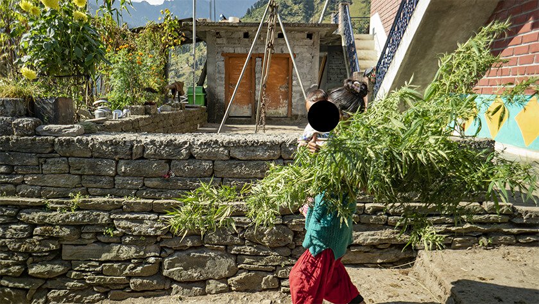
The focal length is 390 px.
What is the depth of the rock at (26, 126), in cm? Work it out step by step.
Edges: (11, 124), (41, 124)
Real size ≈ 27.9 cm
Size in the image = 41 - 11 = 30 px
Depth = focal length * real size / size in the image = 390 * 27.9 / 30 = 362.7 cm
